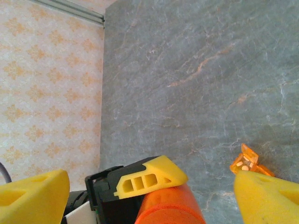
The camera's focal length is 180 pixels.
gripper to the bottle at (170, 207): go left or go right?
Easy: right.
